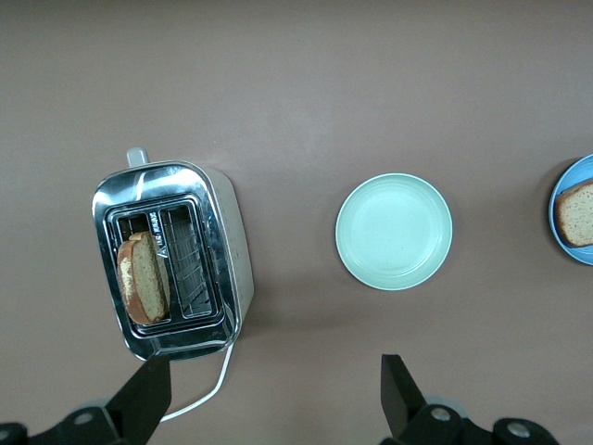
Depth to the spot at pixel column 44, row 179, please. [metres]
about 0.603 metres
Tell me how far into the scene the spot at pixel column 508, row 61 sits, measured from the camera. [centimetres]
about 60.2 centimetres
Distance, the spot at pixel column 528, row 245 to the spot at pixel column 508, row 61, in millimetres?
about 318 millimetres
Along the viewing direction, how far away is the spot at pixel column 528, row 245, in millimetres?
about 634 millimetres
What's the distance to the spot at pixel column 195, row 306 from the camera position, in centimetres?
about 45.4 centimetres
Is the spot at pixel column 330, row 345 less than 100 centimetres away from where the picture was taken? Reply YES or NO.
YES
